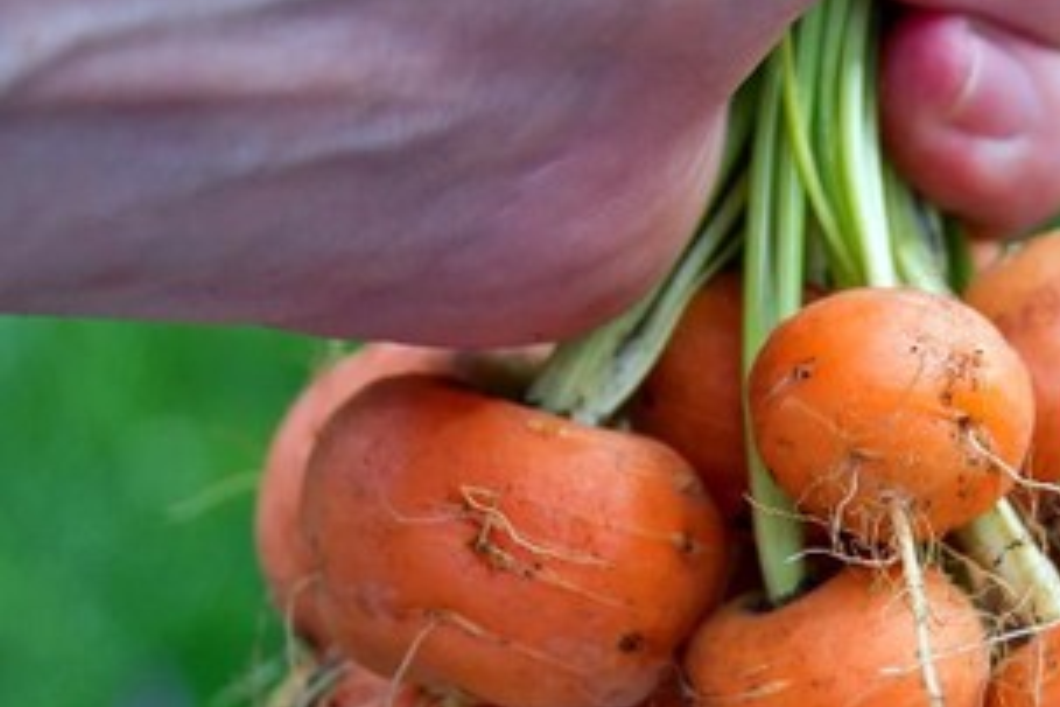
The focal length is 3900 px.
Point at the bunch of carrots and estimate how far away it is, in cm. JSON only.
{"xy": [802, 596], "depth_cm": 38.3}
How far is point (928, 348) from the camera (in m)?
0.372
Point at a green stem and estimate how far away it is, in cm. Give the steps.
Location: (648, 320)
Edges: (564, 411), (750, 103)
Apparent span = √((750 - 564)² + (411 - 103)²) = 360 px
Real span ≈ 3.6 cm
Depth = focal length × real span / apparent span = 3900 × 3.6 / 360 = 39.0 cm
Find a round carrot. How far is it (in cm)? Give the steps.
Location: (509, 547)
Edges: (306, 491), (711, 603)
Apparent span = √((711 - 306)² + (603 - 491)²) = 420 px
Real span ≈ 4.1 cm
Depth = focal length × real span / apparent span = 3900 × 4.1 / 420 = 38.1 cm
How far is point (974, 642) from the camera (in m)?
0.377
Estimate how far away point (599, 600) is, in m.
0.380
